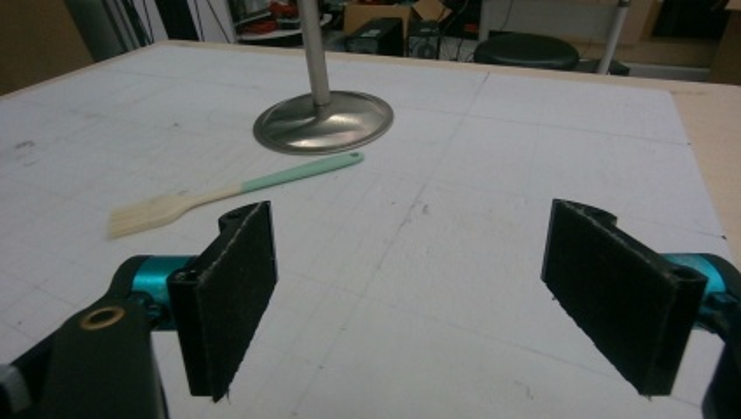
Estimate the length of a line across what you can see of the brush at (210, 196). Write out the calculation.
Actual size ≈ 20.6 cm
Edge pixels: (109, 225), (361, 153)
Size in the image = sqrt((361 - 109)^2 + (225 - 153)^2) = 262 px
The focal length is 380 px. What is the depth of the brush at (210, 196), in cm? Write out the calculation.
Depth = focal length * actual size / size in the image = 380 * 20.6 / 262 = 29.9 cm
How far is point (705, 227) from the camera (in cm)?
23.7
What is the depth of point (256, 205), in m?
0.095
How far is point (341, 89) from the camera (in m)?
0.465
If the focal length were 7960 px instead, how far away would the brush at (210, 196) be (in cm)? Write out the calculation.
Depth = focal length * actual size / size in the image = 7960 * 20.6 / 262 = 625.9 cm
